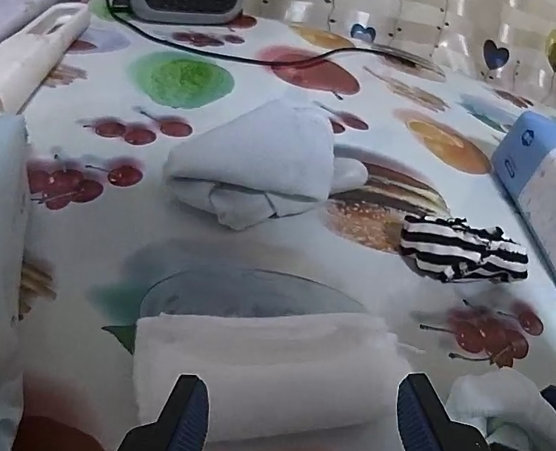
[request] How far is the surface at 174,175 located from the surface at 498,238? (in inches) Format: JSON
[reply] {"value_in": 7}
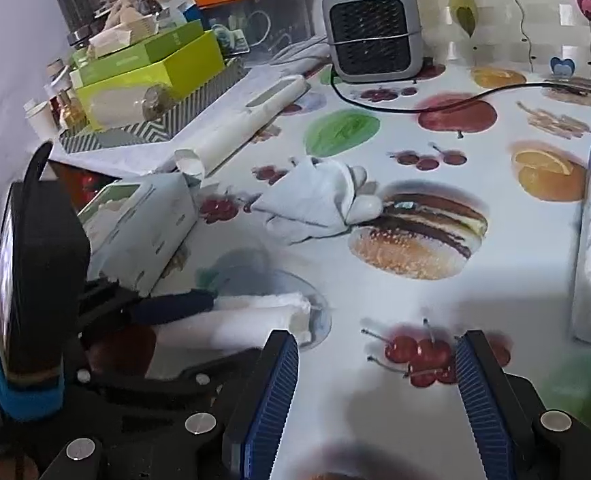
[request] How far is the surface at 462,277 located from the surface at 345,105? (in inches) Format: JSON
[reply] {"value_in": 12}
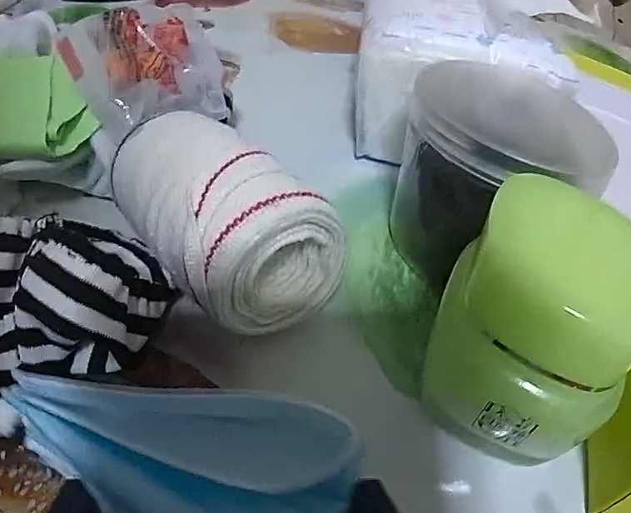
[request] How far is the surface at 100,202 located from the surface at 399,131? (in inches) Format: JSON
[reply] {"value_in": 5}
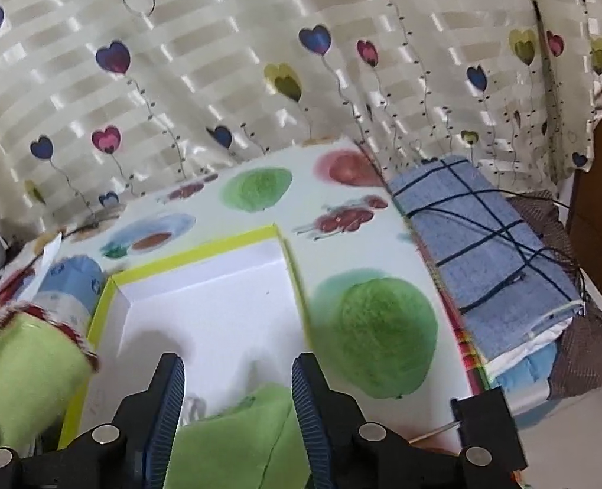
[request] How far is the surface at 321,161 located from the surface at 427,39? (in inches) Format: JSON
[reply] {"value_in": 13}
